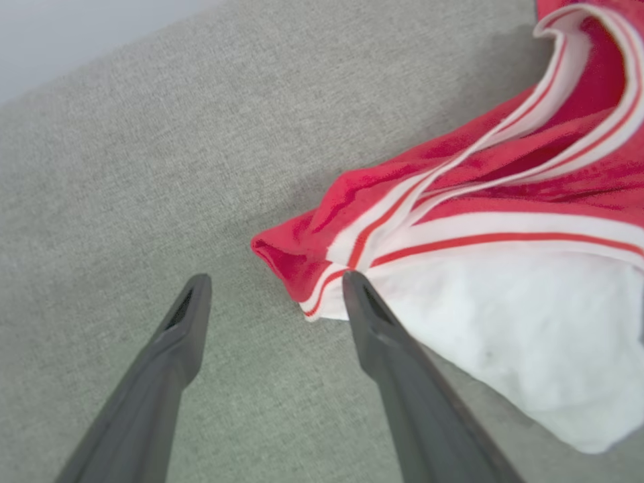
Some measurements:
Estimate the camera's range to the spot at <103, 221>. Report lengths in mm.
Estimated at 169 millimeters.
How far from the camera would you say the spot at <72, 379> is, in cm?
That's 15.4 centimeters.
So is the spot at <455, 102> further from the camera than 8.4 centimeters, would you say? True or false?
True
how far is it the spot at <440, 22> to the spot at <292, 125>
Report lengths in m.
I get 0.110 meters.
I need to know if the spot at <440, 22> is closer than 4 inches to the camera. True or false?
False
